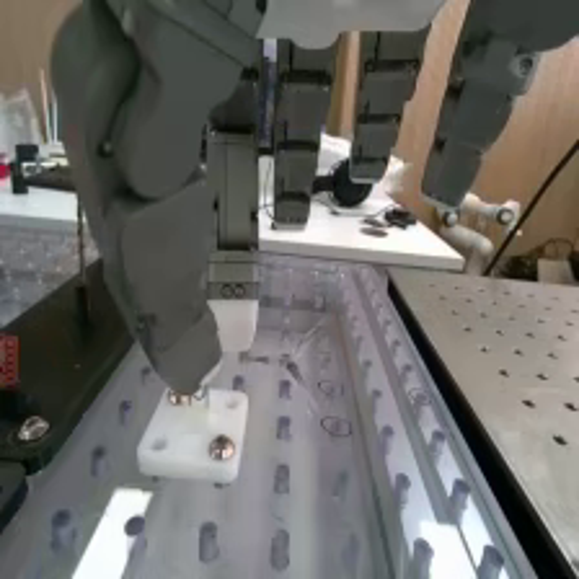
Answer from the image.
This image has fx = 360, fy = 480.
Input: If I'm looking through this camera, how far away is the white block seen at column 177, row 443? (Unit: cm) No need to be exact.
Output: approximately 14 centimetres
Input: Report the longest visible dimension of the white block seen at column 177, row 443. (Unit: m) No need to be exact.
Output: approximately 0.04 metres
